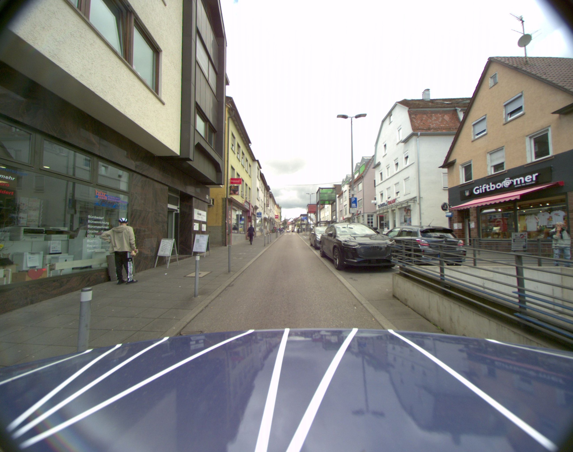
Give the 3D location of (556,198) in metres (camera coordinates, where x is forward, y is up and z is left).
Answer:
(9.27, 1.39, -12.39)

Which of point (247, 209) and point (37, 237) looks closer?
point (37, 237)

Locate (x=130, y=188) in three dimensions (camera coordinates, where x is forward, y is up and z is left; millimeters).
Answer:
(5986, 1172, 4674)

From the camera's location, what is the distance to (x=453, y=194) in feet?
50.0

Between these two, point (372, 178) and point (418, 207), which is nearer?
point (418, 207)

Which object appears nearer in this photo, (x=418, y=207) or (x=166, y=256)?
(x=166, y=256)

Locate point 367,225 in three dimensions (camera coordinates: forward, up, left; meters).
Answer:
(33.48, 0.53, -13.27)

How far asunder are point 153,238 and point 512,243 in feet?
54.6

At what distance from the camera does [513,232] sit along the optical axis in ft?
37.2

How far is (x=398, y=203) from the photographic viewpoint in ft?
75.1

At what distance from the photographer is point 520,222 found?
446 inches

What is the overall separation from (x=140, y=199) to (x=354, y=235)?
8.11m

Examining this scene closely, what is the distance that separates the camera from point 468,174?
15.4m

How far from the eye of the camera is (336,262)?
6.84 metres

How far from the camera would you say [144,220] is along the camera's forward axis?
6.56 metres

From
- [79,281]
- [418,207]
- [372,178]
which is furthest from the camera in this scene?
[372,178]

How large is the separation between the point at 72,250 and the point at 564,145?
61.5 feet

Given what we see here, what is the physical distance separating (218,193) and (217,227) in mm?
2478

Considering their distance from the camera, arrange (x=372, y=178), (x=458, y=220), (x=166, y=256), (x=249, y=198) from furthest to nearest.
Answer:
1. (x=372, y=178)
2. (x=249, y=198)
3. (x=458, y=220)
4. (x=166, y=256)

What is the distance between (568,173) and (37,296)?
18.1 meters

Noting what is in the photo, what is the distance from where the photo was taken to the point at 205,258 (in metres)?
10.1

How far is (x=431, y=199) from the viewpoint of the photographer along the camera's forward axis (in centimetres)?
1932

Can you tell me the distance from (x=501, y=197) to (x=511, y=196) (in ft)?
2.74
